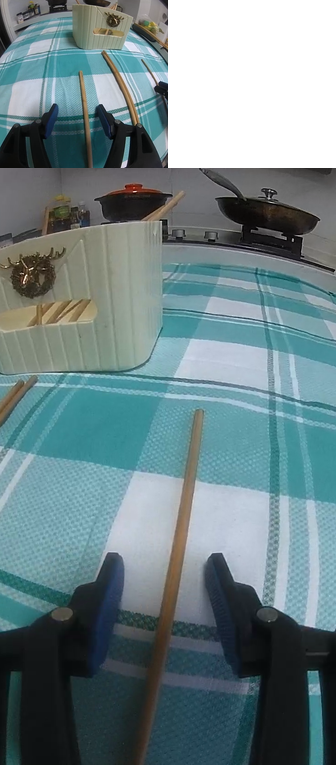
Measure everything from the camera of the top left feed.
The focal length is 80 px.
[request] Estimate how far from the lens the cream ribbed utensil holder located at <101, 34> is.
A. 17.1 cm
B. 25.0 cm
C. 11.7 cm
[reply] A. 17.1 cm
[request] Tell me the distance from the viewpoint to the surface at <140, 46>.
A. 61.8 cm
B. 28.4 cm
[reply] B. 28.4 cm
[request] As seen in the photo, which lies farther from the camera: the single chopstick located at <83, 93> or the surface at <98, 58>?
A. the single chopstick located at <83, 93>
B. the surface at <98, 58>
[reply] B. the surface at <98, 58>
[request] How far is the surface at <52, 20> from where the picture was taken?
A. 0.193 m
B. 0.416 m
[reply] B. 0.416 m
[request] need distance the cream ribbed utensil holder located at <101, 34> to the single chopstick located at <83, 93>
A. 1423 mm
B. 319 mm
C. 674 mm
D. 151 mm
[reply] D. 151 mm
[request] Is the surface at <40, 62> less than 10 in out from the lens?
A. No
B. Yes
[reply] B. Yes
